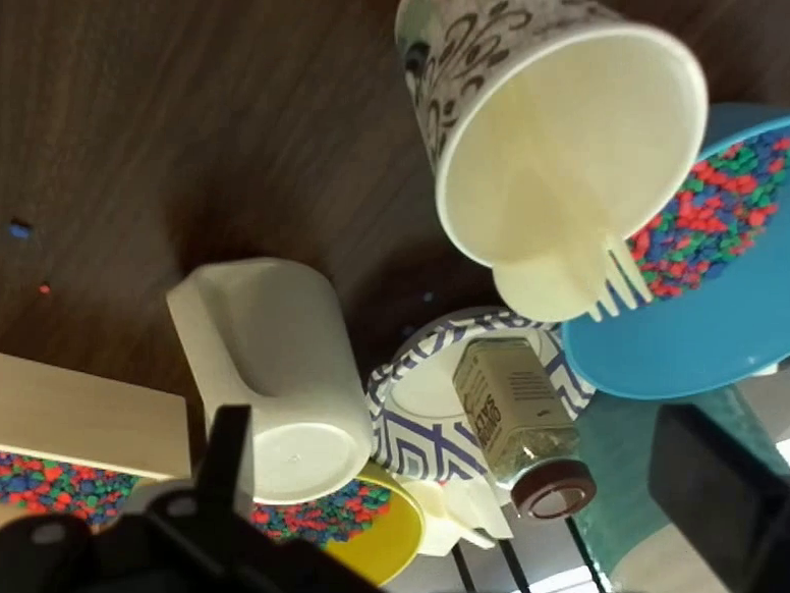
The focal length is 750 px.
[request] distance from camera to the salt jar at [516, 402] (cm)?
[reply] Roughly 42.6 centimeters from the viewpoint.
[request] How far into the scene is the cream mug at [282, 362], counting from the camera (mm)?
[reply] It's 349 millimeters away.
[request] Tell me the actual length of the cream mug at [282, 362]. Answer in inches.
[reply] Around 5.0 inches long.
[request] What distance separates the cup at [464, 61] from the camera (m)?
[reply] It's about 0.242 meters away.
